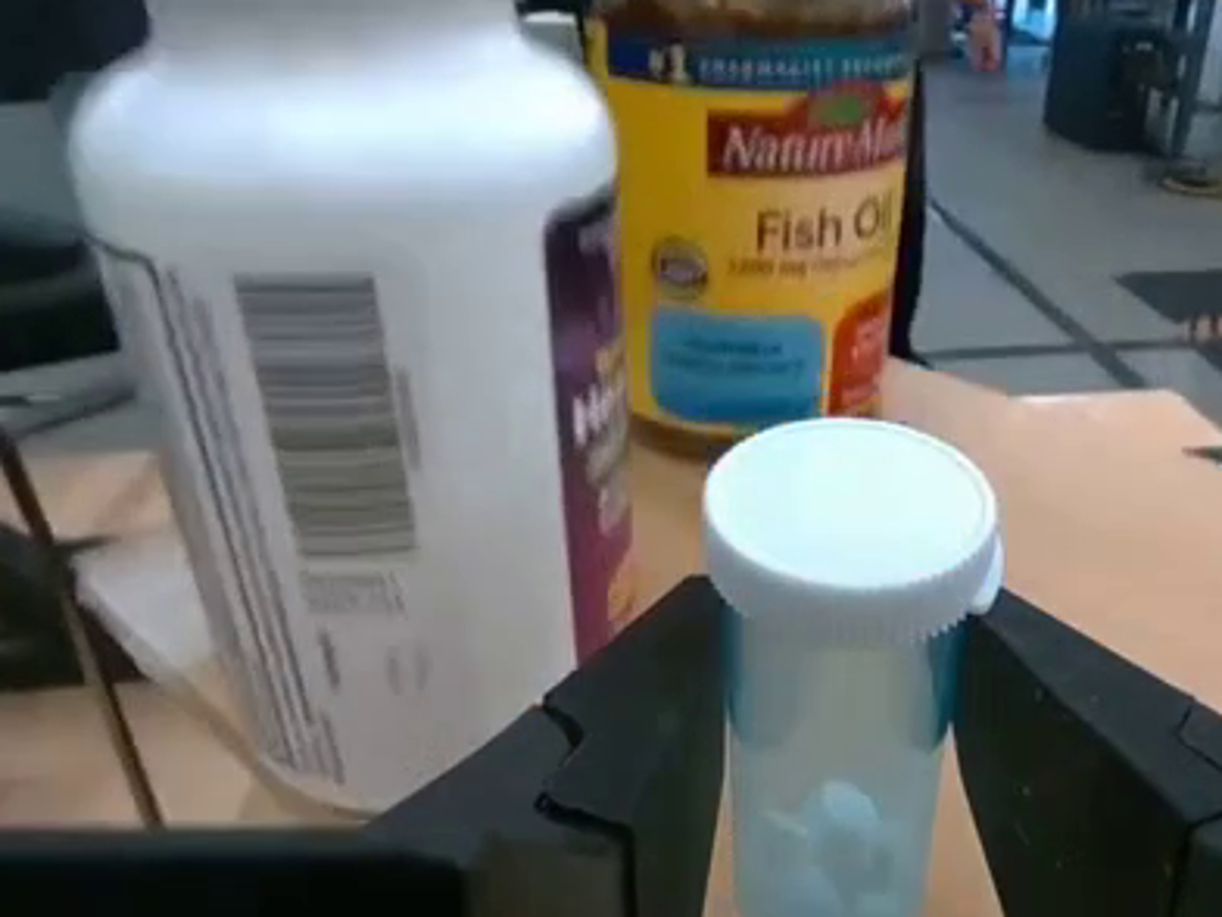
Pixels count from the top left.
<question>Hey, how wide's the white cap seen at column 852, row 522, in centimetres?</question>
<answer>~2.7 centimetres.</answer>
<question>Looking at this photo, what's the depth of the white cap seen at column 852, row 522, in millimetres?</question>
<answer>~95 millimetres.</answer>
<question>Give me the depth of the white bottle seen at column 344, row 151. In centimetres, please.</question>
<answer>~10.5 centimetres.</answer>
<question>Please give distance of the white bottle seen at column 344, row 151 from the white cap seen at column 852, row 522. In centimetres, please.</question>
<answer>~6.5 centimetres.</answer>
